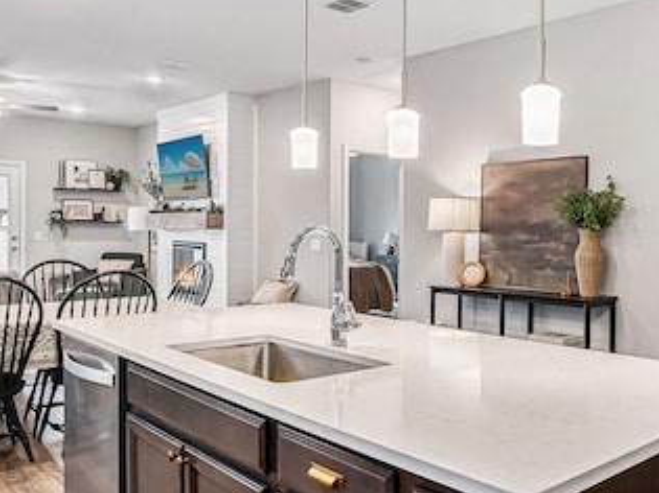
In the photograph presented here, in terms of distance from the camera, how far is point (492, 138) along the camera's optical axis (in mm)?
5002

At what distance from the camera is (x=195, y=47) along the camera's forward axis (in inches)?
230

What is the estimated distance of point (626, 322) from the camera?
415 centimetres

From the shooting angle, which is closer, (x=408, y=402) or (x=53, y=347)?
(x=408, y=402)

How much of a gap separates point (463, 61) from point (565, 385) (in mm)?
3934

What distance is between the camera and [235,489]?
1.86m

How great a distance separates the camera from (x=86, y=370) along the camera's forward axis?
2753mm

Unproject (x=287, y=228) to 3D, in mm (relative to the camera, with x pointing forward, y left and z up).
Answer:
(7518, 402, 190)

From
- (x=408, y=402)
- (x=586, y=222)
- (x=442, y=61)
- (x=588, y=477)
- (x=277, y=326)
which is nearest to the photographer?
(x=588, y=477)

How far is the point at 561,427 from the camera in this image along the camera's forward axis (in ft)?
4.62

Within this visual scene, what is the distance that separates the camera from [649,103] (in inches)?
157

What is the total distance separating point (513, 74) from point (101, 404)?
11.5ft

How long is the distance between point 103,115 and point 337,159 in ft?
14.1

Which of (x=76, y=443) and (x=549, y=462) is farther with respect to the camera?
(x=76, y=443)

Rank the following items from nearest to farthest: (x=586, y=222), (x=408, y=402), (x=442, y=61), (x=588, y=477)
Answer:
(x=588, y=477) → (x=408, y=402) → (x=586, y=222) → (x=442, y=61)

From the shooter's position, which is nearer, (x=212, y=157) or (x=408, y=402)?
(x=408, y=402)

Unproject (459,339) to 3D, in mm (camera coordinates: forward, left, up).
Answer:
(2482, -461, -327)

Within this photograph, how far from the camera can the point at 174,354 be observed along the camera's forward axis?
7.57 feet

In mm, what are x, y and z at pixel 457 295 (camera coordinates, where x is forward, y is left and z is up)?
(5144, -941, -357)

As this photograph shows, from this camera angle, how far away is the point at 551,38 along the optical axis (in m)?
4.58

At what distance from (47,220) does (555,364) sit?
30.0ft

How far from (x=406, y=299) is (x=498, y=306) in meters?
1.05

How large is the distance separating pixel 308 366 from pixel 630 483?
1.30 m
